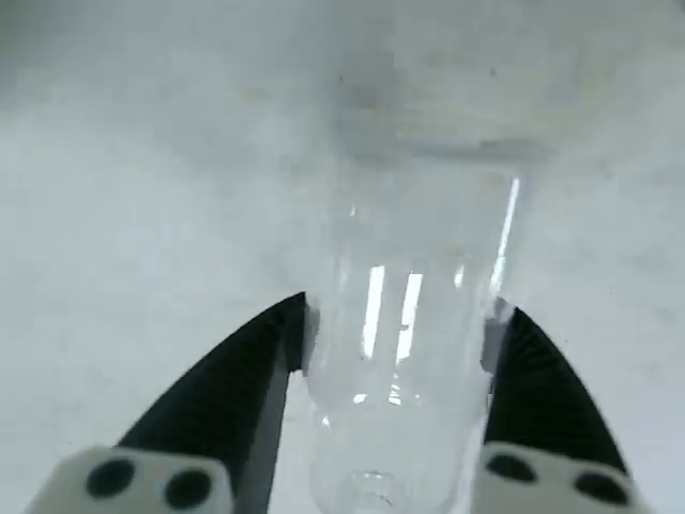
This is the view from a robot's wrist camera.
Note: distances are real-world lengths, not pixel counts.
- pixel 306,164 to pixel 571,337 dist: 12.1 centimetres
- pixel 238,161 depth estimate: 14.6 centimetres
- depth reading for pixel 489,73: 13.9 centimetres
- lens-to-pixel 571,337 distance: 18.6 centimetres
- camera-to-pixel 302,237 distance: 15.9 centimetres
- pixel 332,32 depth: 13.1 centimetres
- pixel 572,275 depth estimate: 17.3 centimetres
